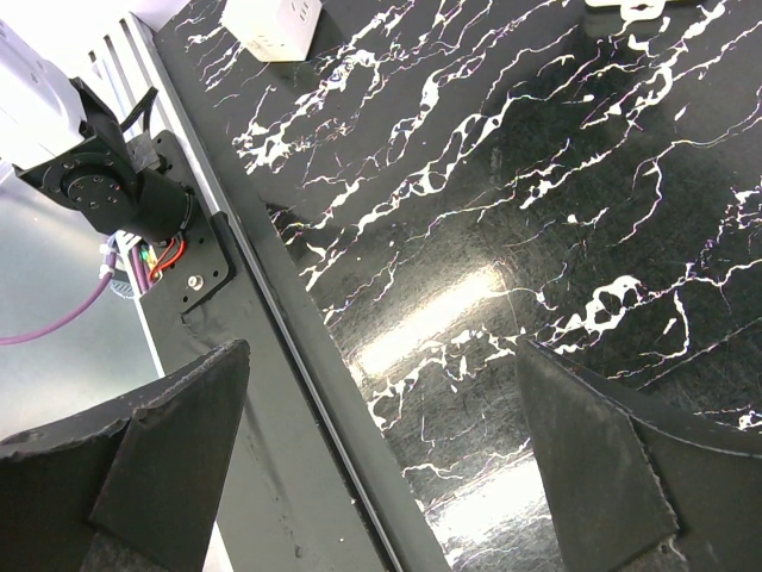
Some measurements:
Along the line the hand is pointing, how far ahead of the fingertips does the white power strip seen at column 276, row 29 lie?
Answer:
355 millimetres
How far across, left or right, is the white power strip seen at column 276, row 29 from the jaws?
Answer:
92 millimetres to the left
